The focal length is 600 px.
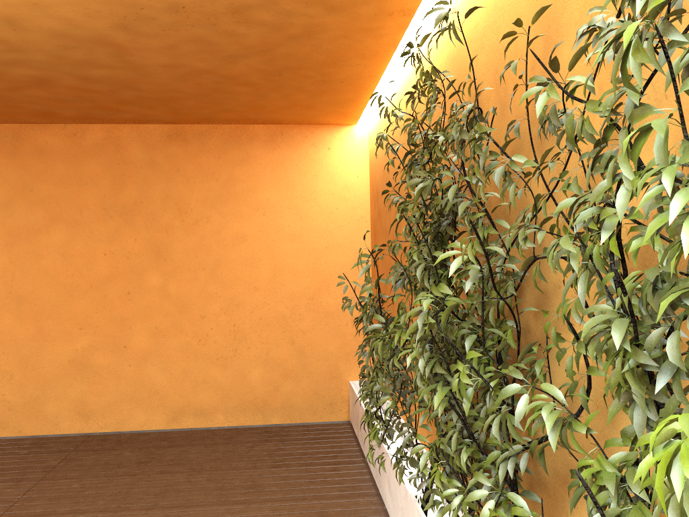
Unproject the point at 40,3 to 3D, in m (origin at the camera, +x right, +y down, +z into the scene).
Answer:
(-1.59, -1.33, 3.11)

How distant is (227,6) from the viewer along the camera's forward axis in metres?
3.19

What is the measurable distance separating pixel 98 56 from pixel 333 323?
3264 mm

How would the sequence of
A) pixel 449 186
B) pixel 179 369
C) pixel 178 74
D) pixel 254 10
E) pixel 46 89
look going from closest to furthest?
pixel 449 186 → pixel 254 10 → pixel 178 74 → pixel 46 89 → pixel 179 369

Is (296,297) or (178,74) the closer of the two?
(178,74)

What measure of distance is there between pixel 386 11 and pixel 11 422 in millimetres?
5124

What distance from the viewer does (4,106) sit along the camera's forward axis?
5113mm

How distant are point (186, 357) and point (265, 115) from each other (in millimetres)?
2480

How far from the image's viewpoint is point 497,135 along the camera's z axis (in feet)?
8.02

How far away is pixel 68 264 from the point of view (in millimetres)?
5784

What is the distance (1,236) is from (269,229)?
2556 mm

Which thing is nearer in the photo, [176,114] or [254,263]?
[176,114]

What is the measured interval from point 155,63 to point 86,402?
344 cm

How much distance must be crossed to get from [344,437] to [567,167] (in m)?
4.12

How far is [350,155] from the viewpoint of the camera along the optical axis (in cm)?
606

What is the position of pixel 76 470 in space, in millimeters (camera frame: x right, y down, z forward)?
(-2119, 1672, 4716)

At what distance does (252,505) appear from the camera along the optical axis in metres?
3.97

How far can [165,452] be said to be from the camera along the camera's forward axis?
5108mm

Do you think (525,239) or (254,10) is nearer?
(525,239)

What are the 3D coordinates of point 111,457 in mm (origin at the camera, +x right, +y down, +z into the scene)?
(-1958, 1670, 5011)

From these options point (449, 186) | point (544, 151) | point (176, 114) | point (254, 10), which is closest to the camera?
point (544, 151)

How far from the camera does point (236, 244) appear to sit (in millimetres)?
5945

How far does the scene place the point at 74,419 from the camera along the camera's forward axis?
578 cm
